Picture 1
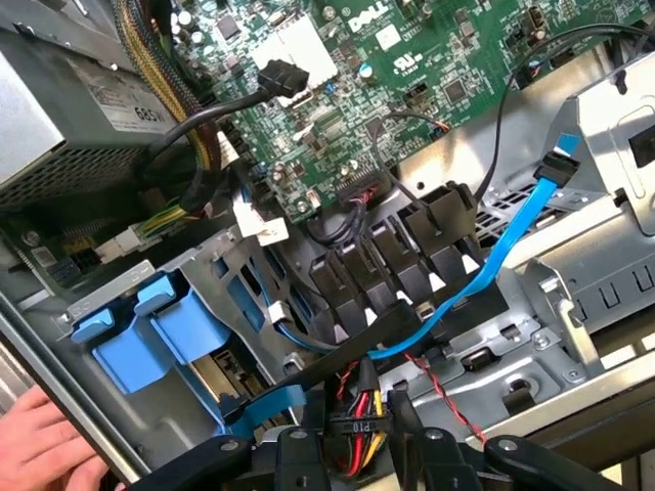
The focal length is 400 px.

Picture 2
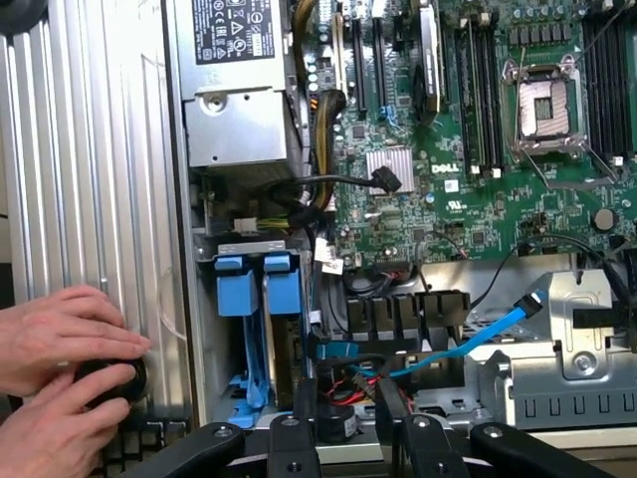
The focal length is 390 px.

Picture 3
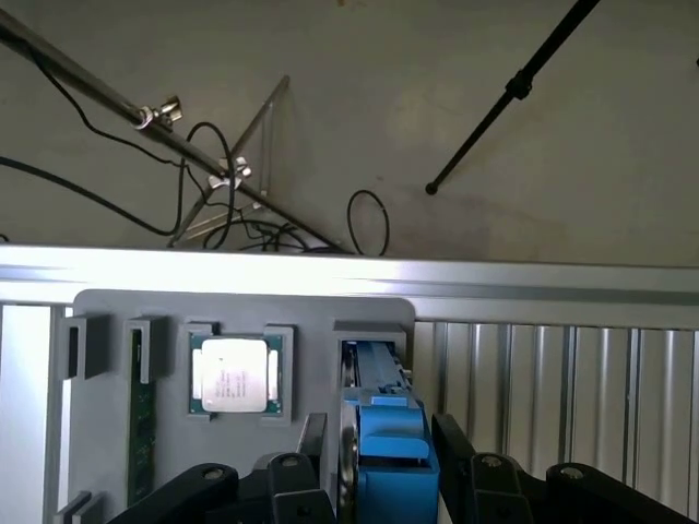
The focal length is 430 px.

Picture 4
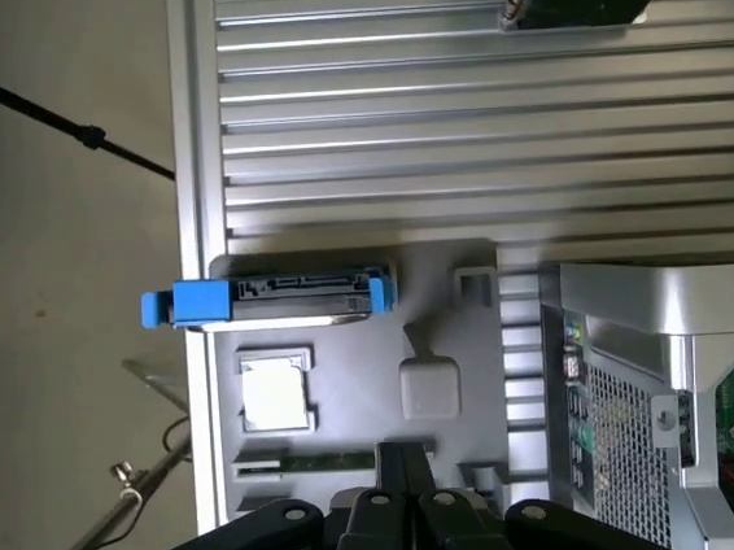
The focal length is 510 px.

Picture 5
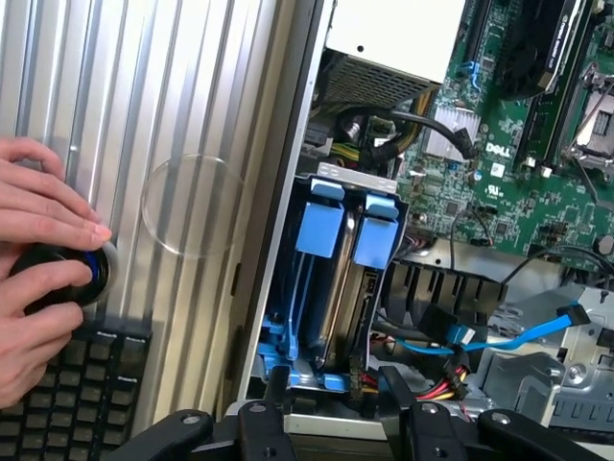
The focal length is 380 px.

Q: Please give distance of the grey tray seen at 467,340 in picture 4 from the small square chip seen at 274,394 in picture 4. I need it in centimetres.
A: 14.8
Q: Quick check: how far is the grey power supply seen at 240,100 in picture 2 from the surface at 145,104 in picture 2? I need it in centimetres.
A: 23.4
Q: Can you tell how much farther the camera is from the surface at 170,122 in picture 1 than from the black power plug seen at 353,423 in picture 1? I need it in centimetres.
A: 12.4
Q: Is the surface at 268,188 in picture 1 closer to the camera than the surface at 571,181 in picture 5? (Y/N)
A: Y
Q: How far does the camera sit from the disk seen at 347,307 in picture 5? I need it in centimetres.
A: 21.6
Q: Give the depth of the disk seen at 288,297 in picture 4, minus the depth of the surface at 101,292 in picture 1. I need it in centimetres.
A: 6.9
